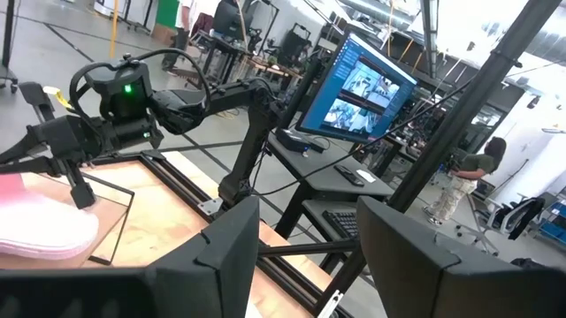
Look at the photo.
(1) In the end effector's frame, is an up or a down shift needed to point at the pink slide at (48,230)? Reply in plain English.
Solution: For pointing at the pink slide at (48,230), the required vertical shift in the tool frame is down.
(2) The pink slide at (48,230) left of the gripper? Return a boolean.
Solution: True
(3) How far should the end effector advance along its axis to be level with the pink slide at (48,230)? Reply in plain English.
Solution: For the fingertips to be even with the pink slide at (48,230), the arm must advance 23.4 cm.
